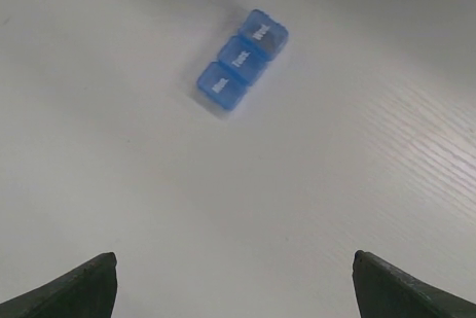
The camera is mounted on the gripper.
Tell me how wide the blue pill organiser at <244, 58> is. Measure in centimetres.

Approximately 4.0 cm.

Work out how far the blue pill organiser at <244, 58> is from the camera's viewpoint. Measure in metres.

Looks like 0.345 m.

